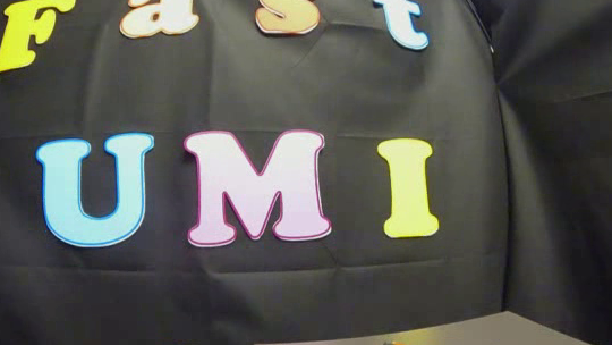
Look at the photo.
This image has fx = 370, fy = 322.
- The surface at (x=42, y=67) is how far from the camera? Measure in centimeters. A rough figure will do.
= 88
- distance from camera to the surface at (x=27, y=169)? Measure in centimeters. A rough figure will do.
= 82
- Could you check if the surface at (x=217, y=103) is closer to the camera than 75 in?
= Yes.
